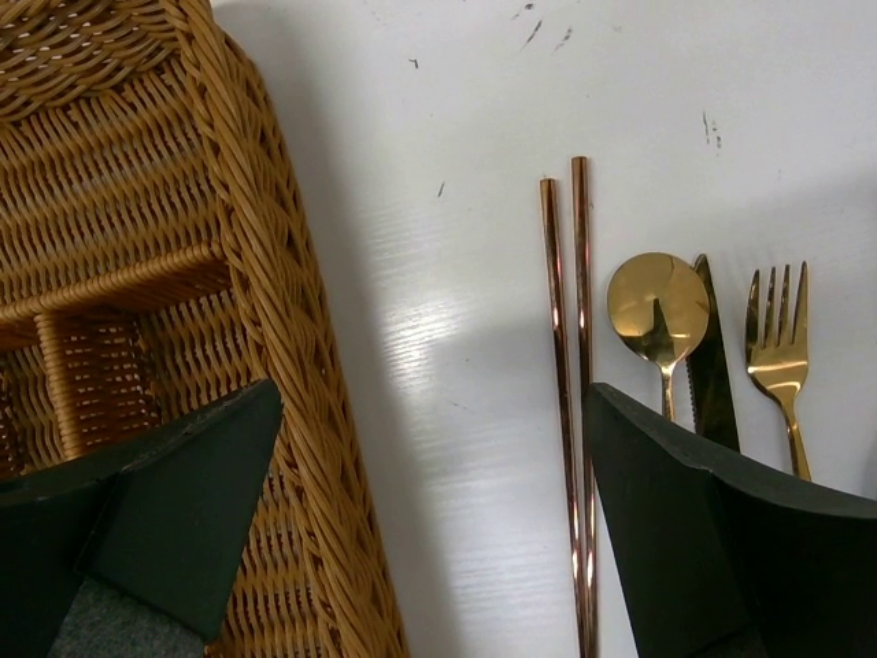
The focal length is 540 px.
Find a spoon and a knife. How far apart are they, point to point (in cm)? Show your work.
Spoon: pixel (659, 305), depth ≈ 22.4 cm
Knife: pixel (707, 366), depth ≈ 22.5 cm
Offset across the image ≈ 3.3 cm
Depth offset = 22.5 − 22.4 = 0.1 cm
Total distance = √(offset across the image² + depth offset²) = √(3.3² + 0.1²) = 3.3 cm
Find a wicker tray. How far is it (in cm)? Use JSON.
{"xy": [196, 199], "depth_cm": 25.8}
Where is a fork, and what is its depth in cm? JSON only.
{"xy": [777, 363], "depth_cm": 21.8}
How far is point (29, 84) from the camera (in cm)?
25.4
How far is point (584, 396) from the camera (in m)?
0.234
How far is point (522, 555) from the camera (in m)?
0.241
